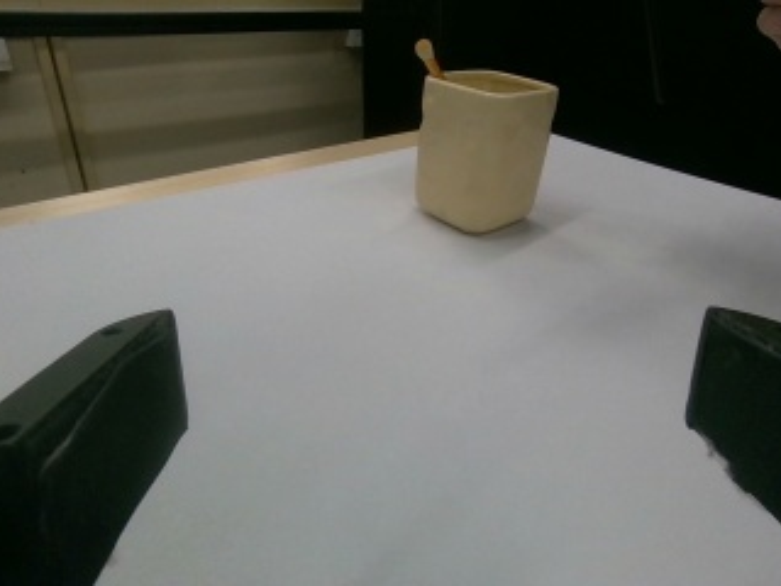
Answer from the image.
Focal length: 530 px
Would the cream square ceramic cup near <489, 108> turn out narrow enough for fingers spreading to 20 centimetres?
Yes.
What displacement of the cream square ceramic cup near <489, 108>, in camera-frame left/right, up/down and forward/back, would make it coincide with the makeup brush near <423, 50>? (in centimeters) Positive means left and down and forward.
[4.4, -5.2, 2.4]
